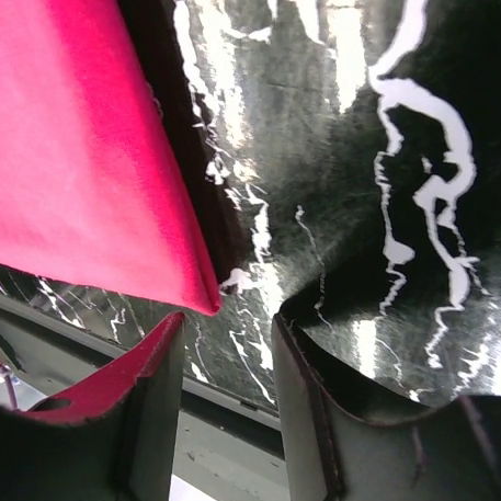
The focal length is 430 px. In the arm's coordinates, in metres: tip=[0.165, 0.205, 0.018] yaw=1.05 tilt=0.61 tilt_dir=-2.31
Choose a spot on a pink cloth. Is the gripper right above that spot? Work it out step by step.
Pink cloth: pixel (20, 123)
Going straight down, the gripper lands at: (244, 304)
Gap right in the image ~ -0.077 m
Gap up in the image ~ 0.056 m
Image right, in the arm's axes = (cos(yaw), sin(yaw)) = (cos(1.05), sin(1.05)) = (0.498, 0.867)
Image up, in the arm's axes = (-sin(yaw), cos(yaw)) = (-0.867, 0.498)
Move = gap right * image right + gap up * image up = -0.077 * (0.498, 0.867) + 0.056 * (-0.867, 0.498) = (-0.087, -0.039) m
Target = tip + move = (0.165, 0.205) + (-0.087, -0.039) = (0.078, 0.166) m
Distance to move = sqrt((-0.087)**2 + (-0.039)**2) = 0.095 m
Lined up (within 0.02 m)? 0.095 >= 0.02, so no
